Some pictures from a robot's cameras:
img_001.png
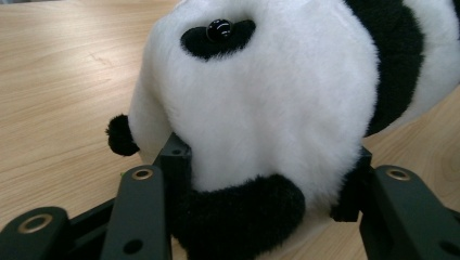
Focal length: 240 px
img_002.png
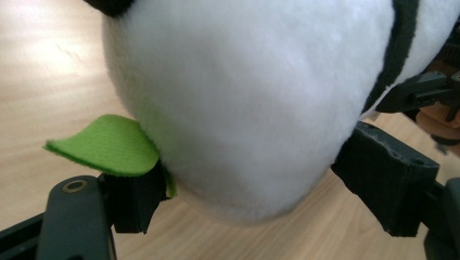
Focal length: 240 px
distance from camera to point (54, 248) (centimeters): 4.9
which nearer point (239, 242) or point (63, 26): point (239, 242)
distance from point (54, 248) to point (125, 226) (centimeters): 2.6
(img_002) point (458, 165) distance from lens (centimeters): 40.9
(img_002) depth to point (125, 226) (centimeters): 7.4
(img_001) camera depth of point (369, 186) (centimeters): 7.1
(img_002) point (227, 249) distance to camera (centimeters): 17.2
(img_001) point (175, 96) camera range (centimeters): 9.4
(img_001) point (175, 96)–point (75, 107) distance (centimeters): 16.2
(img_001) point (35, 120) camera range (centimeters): 19.1
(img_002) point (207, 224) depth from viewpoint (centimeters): 17.9
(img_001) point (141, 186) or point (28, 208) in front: point (141, 186)
